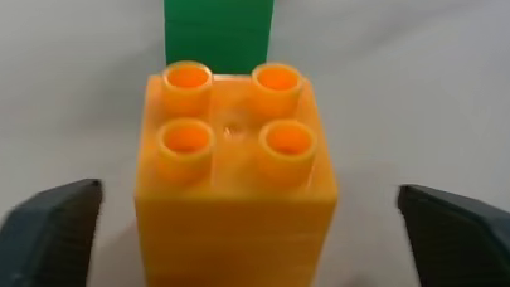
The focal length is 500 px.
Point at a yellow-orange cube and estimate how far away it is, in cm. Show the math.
Position in the image: (237, 184)
Edges: (135, 190), (336, 190)
Apparent span = 336 - 135 = 201 px
Physical span ≈ 3.2 cm
Distance = focal length · physical span / apparent span = 500 · 3.2 / 201 = 8.0 cm
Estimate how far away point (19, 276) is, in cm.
6.5
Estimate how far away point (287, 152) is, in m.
0.084
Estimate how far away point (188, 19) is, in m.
0.149
